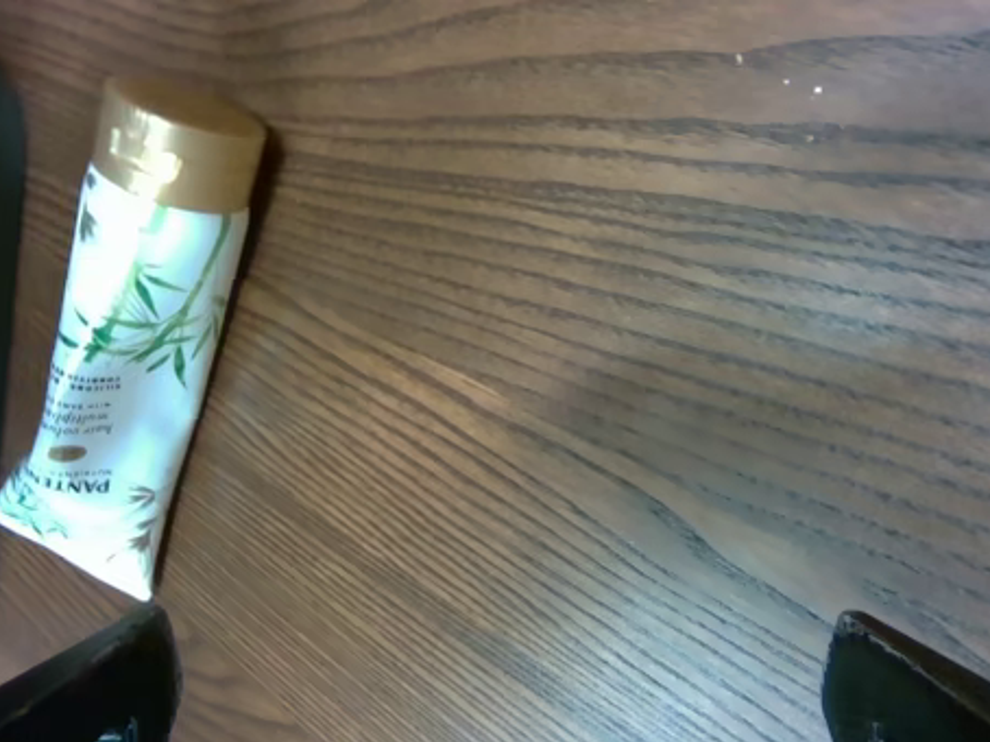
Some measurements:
(1) Which side of the fingers is the tube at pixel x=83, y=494 on, and how far over?
Solution: Left 15.6 cm.
(2) Which side of the fingers is the gold cap on, and how far over?
Solution: Left 9.3 cm.
(3) Homework: in the wrist camera image, how far above or below the gripper axis is the gold cap?
Solution: Up 5.2 cm.
(4) Would the hand remain short of the gold cap following a 9 cm forward move along its axis? Return a boolean.
Solution: True
(5) Going 6 cm along the direction the fingers point: short of the tube still? Return a boolean.
Solution: True
